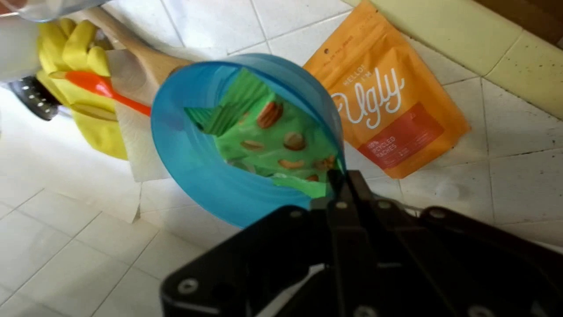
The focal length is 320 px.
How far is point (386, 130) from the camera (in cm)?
37.2
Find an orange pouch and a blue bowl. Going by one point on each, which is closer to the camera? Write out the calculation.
Orange pouch: pixel (405, 124), depth: about 36.0 cm
Blue bowl: pixel (239, 195), depth: about 24.1 cm
Depths: 24.1 < 36.0
Closer: blue bowl
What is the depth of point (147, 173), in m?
0.500
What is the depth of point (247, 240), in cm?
10.4
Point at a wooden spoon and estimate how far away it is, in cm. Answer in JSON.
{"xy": [161, 64], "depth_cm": 41.3}
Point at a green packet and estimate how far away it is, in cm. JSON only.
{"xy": [272, 142], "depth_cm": 17.2}
